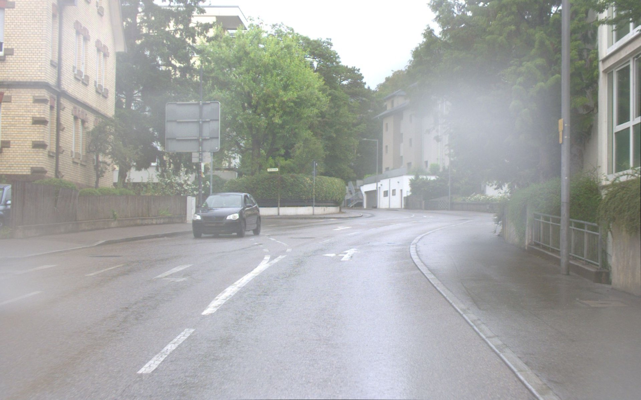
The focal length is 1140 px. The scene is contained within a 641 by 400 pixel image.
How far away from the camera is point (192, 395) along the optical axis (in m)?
8.49

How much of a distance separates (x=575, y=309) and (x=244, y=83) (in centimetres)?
5449

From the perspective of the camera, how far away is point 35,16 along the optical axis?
37440mm

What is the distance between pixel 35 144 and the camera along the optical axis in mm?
37311

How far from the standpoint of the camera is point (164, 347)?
1113 centimetres

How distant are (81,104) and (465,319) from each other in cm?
2933

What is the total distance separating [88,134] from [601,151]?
2135 centimetres

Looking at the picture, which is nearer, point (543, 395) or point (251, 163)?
point (543, 395)

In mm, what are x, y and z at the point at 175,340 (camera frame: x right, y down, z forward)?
(-1442, 1444, 11518)

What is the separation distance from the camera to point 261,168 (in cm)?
6846

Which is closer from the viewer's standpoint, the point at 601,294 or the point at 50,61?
the point at 601,294

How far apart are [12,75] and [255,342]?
92.4 ft

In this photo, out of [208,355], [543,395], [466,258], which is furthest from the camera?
[466,258]

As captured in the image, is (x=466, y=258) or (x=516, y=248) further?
(x=516, y=248)

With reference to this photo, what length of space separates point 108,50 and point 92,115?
412 cm

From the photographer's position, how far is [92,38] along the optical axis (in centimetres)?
4223

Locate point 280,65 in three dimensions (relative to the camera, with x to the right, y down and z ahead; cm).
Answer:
(-226, -766, 6775)

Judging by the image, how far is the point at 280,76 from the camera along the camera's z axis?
6698 centimetres

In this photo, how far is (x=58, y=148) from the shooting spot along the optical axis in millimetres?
38246

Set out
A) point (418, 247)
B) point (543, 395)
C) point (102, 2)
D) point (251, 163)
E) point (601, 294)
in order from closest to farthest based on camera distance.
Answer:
point (543, 395), point (601, 294), point (418, 247), point (102, 2), point (251, 163)

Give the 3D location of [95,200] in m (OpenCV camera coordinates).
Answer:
(-7.08, 0.14, 36.33)

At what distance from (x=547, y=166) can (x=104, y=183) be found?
20.3 metres

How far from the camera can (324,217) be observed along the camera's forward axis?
213 feet
